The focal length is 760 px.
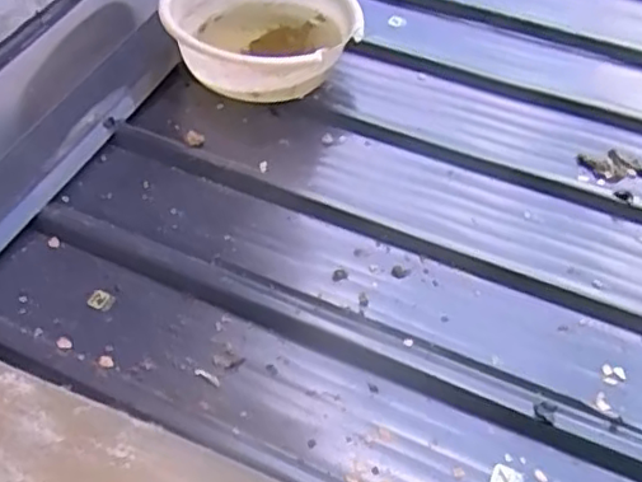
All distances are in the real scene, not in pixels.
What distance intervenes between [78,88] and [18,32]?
0.133 m

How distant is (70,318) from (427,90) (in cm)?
76.2

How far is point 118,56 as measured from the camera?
1337mm

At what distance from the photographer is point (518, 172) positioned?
1282mm

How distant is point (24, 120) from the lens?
1274mm

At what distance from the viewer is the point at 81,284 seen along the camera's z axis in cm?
109.3

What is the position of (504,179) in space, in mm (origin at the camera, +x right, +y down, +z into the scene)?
(299, -100, 1274)

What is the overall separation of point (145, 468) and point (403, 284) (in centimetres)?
76.0

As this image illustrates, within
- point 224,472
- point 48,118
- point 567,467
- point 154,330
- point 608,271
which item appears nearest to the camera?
point 224,472

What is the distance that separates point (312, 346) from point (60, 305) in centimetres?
36.8

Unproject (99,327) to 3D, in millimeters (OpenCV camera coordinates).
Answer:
(-310, 121, 1043)

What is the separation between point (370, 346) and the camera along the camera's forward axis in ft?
3.355

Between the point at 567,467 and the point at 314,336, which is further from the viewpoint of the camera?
the point at 314,336

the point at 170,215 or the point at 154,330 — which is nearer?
the point at 154,330

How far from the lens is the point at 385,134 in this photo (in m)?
1.321

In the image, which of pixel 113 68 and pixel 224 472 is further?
pixel 113 68

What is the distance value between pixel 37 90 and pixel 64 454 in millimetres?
1042

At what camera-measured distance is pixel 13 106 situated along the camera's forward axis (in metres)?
1.260

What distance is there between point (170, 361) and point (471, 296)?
43.1 centimetres

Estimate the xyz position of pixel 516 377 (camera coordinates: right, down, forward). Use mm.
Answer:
(254, 177, 1009)

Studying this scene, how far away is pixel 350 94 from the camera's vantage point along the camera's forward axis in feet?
4.508

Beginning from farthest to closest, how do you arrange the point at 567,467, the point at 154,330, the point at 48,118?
the point at 48,118, the point at 154,330, the point at 567,467

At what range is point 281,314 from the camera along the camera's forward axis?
1049 millimetres
